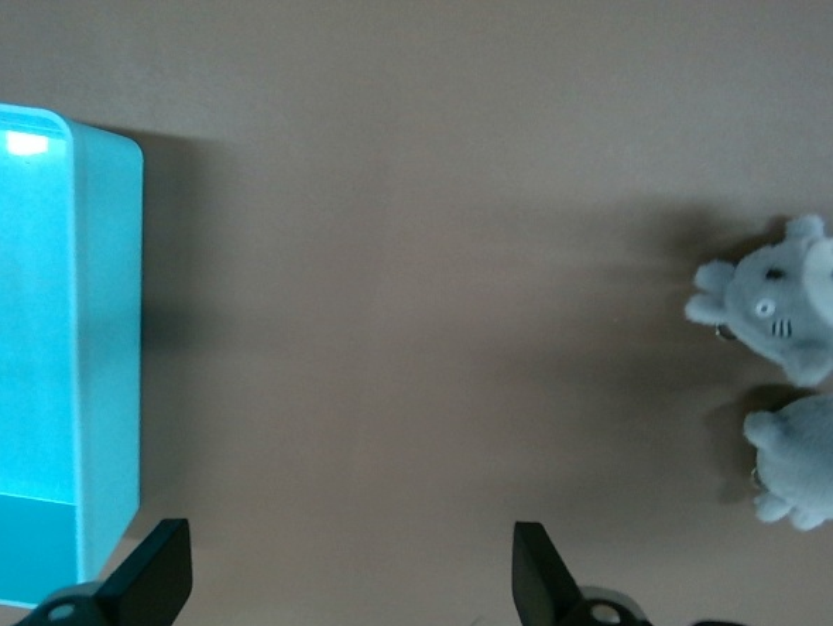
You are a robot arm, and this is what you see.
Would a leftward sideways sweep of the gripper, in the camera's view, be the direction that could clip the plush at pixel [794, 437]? no
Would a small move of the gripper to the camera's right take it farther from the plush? no
